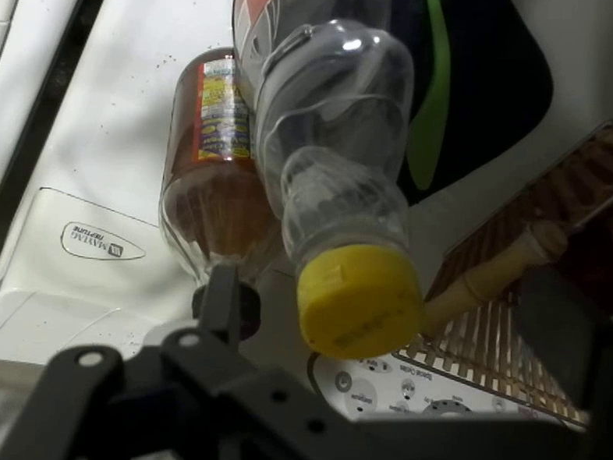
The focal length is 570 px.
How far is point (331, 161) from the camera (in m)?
0.186
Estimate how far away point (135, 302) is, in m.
0.449
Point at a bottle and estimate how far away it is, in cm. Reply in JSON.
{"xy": [325, 64], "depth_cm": 20.9}
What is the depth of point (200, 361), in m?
0.109
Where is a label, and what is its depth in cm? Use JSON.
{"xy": [90, 242], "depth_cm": 44.4}
